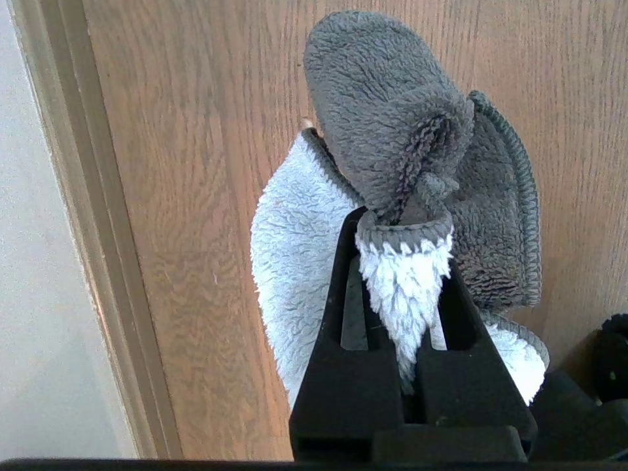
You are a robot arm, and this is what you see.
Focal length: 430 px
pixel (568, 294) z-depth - 49.9 cm
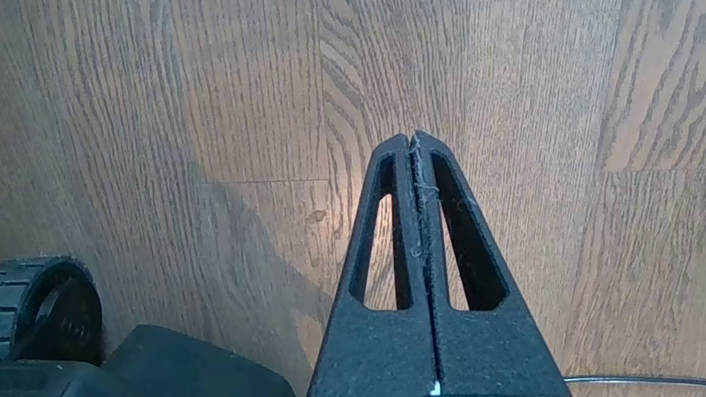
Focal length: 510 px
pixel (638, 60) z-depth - 41.3 cm
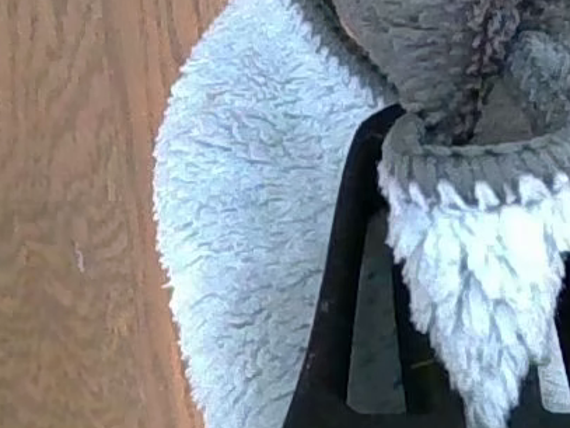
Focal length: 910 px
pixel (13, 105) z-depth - 49.0 cm
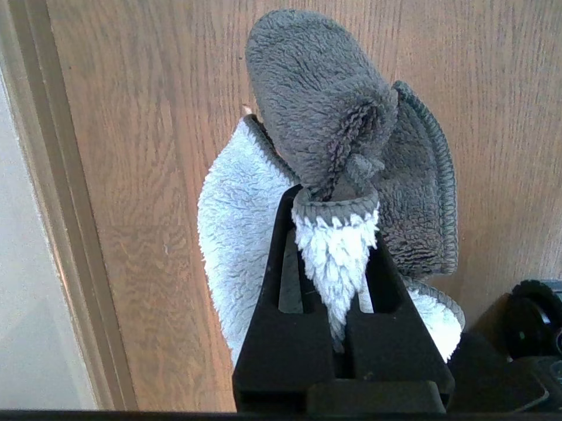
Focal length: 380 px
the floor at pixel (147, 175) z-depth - 47.3 cm
